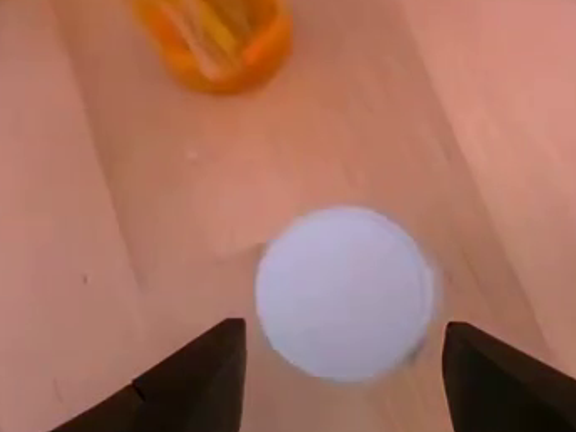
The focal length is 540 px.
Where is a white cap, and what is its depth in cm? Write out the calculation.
Position in the image: (347, 293)
Endpoints: (282, 233), (406, 357)
Size in the image = sqrt((406 - 282)^2 + (357 - 233)^2) = 175 px
True size ≈ 2.7 cm
Depth = focal length * true size / size in the image = 540 * 2.7 / 175 = 8.3 cm
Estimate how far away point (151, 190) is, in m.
0.150
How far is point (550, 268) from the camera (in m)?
0.139
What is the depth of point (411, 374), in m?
0.137
